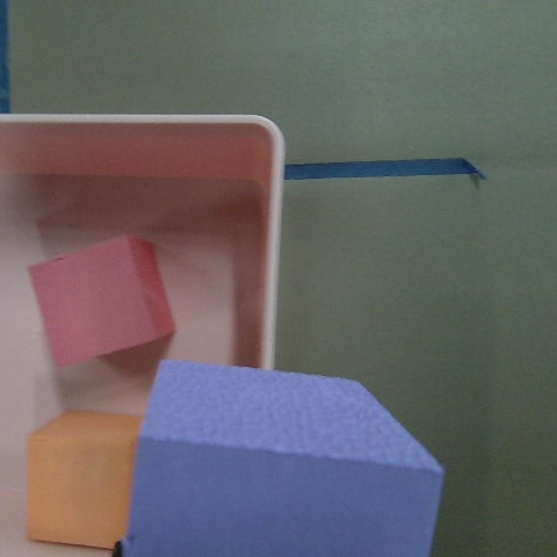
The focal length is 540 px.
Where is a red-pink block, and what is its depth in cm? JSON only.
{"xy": [101, 296], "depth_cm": 30.4}
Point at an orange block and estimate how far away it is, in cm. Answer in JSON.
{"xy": [80, 453], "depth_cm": 30.6}
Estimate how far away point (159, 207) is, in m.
0.36
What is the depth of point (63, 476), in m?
0.31
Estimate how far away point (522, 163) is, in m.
0.33
